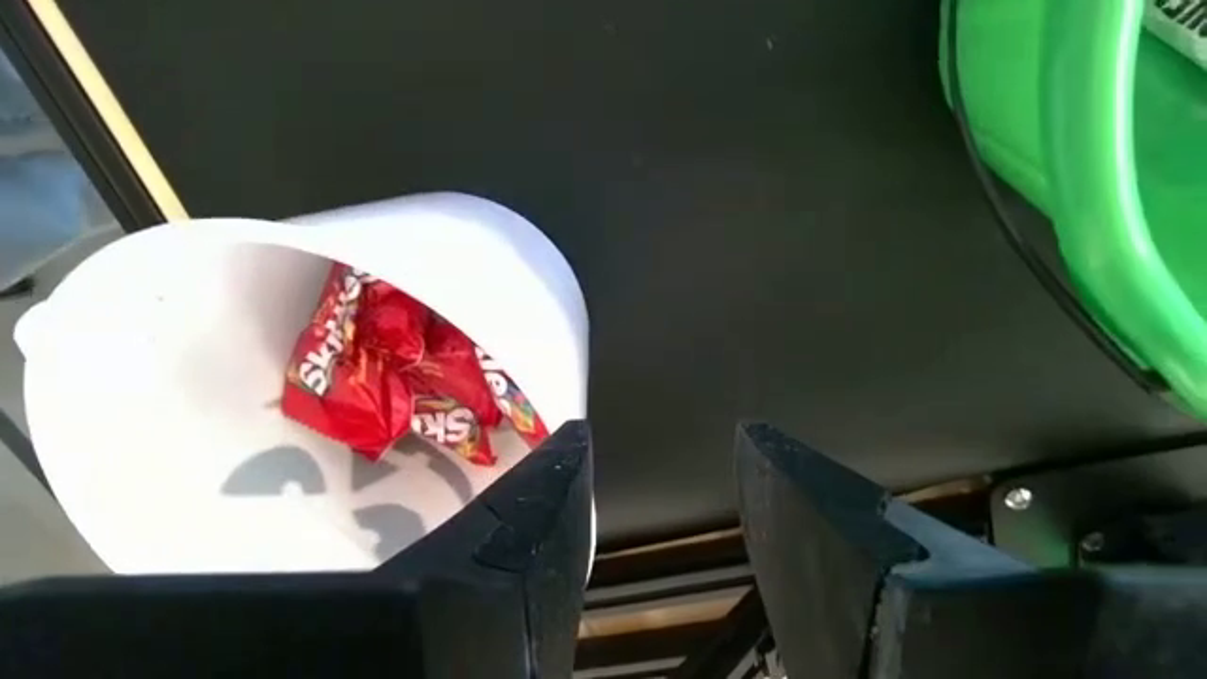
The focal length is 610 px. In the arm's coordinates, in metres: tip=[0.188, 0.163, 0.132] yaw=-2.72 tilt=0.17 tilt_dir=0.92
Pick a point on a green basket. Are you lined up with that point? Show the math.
Green basket: pixel (1083, 95)
Going straight down, the gripper lands at: (699, 233)
Offset right in the image ~ 0.054 m
Offset up in the image ~ 0.059 m
Image right, in the arm's axes = (cos(yaw), sin(yaw)) = (cos(-2.72), sin(-2.72)) = (-0.912, -0.409)
Image up, in the arm's axes = (-sin(yaw), cos(yaw)) = (0.409, -0.912)
Move = offset right * image right + offset up * image up = 0.054 * (-0.912, -0.409) + 0.059 * (0.409, -0.912) = (-0.025, -0.076) m
Goal = tip + move = (0.188, 0.163) + (-0.025, -0.076) = (0.163, 0.087) m
Distance to move = sqrt((-0.025)**2 + (-0.076)**2) = 0.080 m
Lined up (within 0.02 m)? 0.080 >= 0.02, so no
